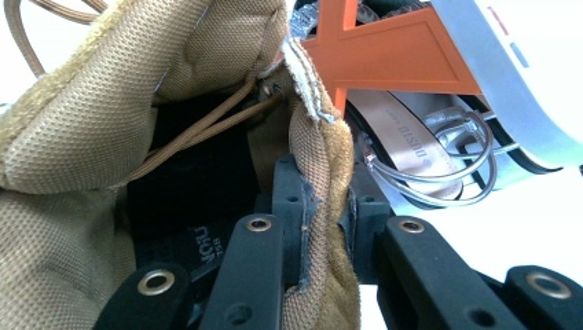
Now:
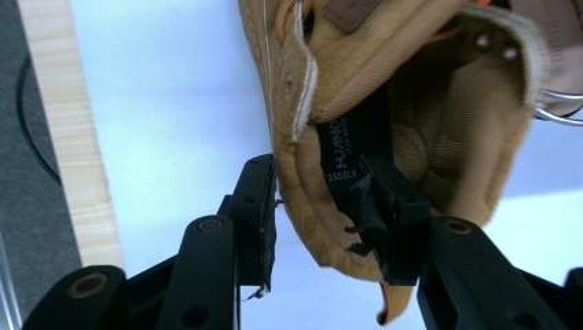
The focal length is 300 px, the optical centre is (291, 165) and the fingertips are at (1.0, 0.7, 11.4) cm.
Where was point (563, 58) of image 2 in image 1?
[425, 153]
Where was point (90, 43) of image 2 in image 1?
out of view
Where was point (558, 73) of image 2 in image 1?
[428, 166]
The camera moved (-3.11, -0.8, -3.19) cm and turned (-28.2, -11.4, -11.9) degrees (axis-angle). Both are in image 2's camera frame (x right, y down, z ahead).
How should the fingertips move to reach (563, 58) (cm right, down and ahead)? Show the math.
Same point in image 1: (425, 153)
Lens distortion: small
Corrected for the turn = (425, 153) rotated by (28.2, 11.4, 11.9) degrees = (549, 23)
Disparity in y = 23 - 58 = -35 px
Pixels from centre = 23 - 165 = -142 px
Depth = (focal length * move down - pixels from centre * move ahead) / disparity = (300 * (-0.8) - (-142) * (-3.19)) / (-35) = (-240 - 452.98) / (-35) = -692.98 / (-35) = 19.8 cm
Right of the camera ~ 18.1 cm
Down from the camera ~ -7.1 cm
From the fingertips = (right, down, depth) - fingertips = (18.1, -7.1, 19.8) - (1.0, 0.7, 11.4) = (17.1, -7.8, 8.4) cm
Would closing now pinch that exact spot? no
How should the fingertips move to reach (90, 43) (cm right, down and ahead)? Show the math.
Same point in image 1: out of view, so can't triangulate
Estimated depth ~ 22.7 cm
Right of the camera ~ -15.5 cm
Down from the camera ~ -9.4 cm
From the fingertips = (right, down, depth) - fingertips = (-15.5, -9.4, 22.7) - (1.0, 0.7, 11.4) = (-16.5, -10.1, 11.3) cm
Would closing now pinch that exact spot? no
